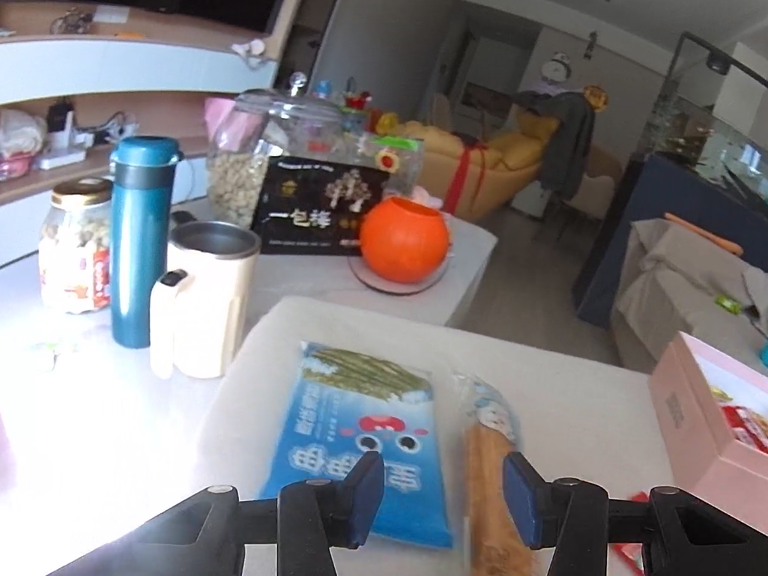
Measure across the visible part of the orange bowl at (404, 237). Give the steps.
Physical size ≈ 15.2 cm
Edge pixels: (360, 226), (446, 257)
Size in pixels = √((446 − 360)² + (257 − 226)²) = 91 px
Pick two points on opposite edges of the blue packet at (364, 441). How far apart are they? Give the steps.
Physical size ≈ 8.4 cm
Edge pixels: (286, 418), (439, 464)
Size in pixels = √((439 − 286)² + (464 − 418)²) = 160 px
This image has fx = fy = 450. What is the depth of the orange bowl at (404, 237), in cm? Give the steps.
Distance from the camera = focal length × physical size ÷ size in pixels = 450 × 15.2 ÷ 91 = 75.2 cm
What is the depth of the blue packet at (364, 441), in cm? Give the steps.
Distance from the camera = focal length × physical size ÷ size in pixels = 450 × 8.4 ÷ 160 = 23.6 cm
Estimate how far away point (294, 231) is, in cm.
70.8
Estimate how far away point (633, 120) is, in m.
4.459
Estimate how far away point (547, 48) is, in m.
4.572
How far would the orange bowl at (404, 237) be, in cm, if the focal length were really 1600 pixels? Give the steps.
Distance from the camera = focal length × physical size ÷ size in pixels = 1600 × 15.2 ÷ 91 = 267.3 cm
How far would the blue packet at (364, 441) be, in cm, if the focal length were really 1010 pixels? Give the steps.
Distance from the camera = focal length × physical size ÷ size in pixels = 1010 × 8.4 ÷ 160 = 53.0 cm
